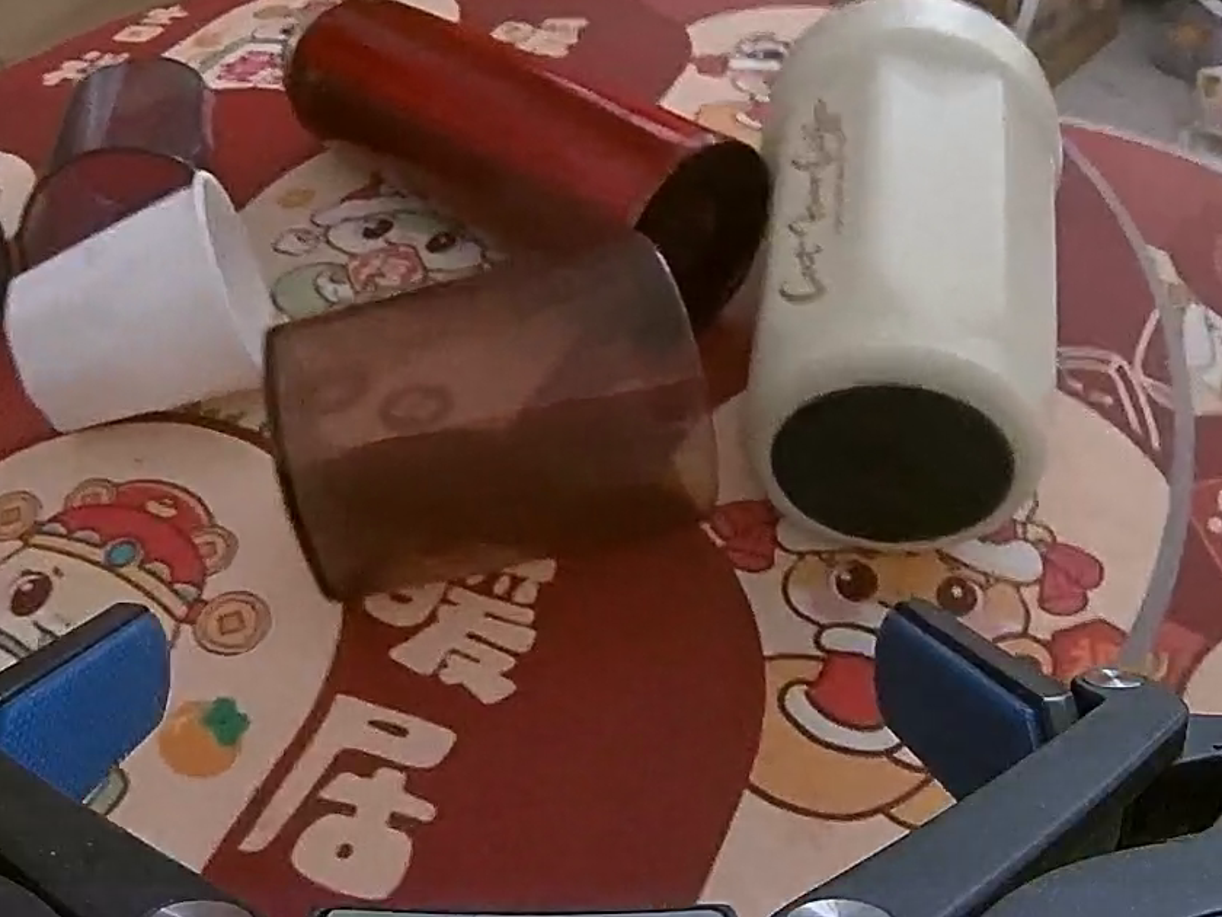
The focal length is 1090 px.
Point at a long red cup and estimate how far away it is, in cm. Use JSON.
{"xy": [515, 137], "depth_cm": 30.7}
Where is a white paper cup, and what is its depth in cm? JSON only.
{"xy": [137, 319], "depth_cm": 26.6}
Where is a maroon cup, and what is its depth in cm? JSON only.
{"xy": [122, 152], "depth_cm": 29.5}
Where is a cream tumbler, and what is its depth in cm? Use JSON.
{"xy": [908, 283], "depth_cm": 20.9}
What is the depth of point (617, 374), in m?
0.216
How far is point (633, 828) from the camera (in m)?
0.197
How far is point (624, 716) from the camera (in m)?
0.216
